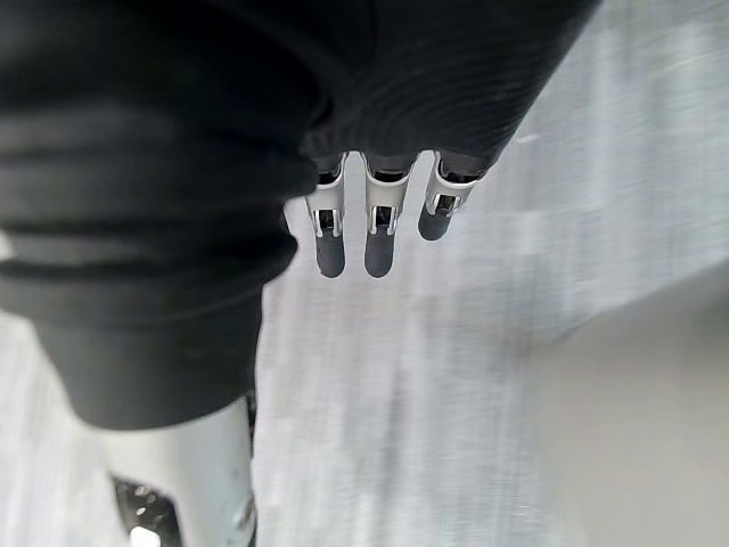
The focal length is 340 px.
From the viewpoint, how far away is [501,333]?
1.460 feet

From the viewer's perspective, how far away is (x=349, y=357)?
0.539 meters

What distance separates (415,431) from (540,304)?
0.240m

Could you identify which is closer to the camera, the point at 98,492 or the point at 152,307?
the point at 152,307

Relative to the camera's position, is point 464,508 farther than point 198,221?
Yes

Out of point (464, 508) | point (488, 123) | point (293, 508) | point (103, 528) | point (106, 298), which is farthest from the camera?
point (103, 528)

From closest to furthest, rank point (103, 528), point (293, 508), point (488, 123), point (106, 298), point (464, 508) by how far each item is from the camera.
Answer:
point (106, 298) → point (488, 123) → point (464, 508) → point (293, 508) → point (103, 528)

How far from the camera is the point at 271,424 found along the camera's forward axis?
0.594 m

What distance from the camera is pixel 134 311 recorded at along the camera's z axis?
0.129ft

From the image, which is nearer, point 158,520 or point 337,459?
point 158,520

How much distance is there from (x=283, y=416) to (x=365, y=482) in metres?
0.172

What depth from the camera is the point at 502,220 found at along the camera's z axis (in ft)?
1.519

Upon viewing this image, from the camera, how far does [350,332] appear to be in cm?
54.4

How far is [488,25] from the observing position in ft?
0.137

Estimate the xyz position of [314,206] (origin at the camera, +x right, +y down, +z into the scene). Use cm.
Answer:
(-1.3, -2.6, 11.4)

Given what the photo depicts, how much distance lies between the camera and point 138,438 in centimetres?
4.2

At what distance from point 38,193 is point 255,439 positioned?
65.2cm

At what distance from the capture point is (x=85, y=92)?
0.028 m

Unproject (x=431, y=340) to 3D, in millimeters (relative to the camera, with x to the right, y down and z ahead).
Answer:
(109, 77, 485)

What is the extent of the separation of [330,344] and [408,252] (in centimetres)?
19.4

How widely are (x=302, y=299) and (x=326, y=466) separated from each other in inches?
10.67

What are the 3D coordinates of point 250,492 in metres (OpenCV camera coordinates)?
(-0.016, 0.032, 0.052)

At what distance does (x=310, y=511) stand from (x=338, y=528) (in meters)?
0.053
